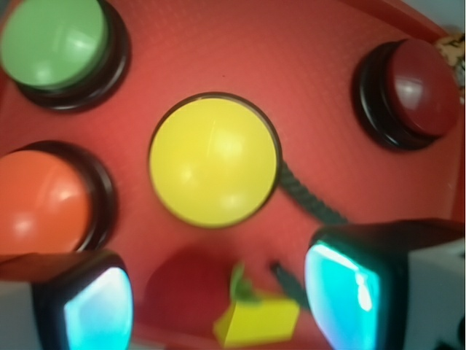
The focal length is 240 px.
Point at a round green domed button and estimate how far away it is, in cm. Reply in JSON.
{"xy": [54, 40], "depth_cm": 13.1}
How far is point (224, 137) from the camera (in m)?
0.137
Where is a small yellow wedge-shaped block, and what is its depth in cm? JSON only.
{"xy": [266, 321], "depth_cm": 16.3}
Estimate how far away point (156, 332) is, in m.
0.156
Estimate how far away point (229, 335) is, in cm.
15.1
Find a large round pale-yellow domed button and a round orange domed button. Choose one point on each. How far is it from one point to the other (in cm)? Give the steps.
Large round pale-yellow domed button: at (214, 156), depth ≈ 13.7 cm
Round orange domed button: at (49, 197), depth ≈ 12.9 cm
Gap across the image ≈ 9.5 cm
Depth gap = 13.7 - 12.9 = 0.8 cm
Distance = √(gap across the image² + depth gap²) = √(9.5² + 0.8²) = 9.5 cm
